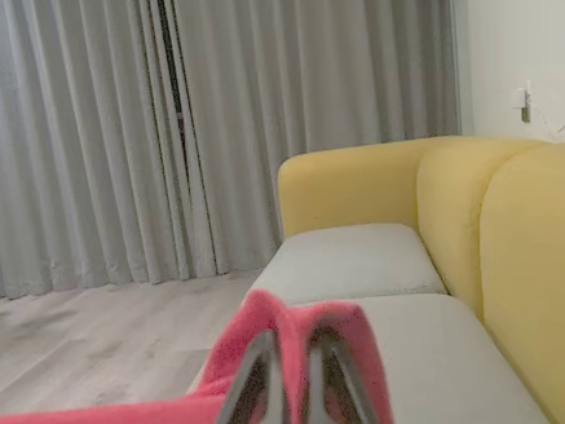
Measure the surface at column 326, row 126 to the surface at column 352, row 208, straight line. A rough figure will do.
about 0.9 meters
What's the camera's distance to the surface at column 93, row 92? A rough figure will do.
about 3.7 meters
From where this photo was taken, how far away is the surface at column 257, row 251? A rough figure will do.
about 3.7 meters
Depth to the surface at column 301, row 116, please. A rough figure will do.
about 3.6 meters
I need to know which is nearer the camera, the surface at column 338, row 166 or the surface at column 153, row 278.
the surface at column 338, row 166
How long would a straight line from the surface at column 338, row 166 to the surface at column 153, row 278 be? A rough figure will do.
about 1.5 meters
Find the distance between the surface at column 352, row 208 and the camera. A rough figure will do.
about 2.7 meters
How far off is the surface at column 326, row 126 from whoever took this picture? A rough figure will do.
about 3.6 meters
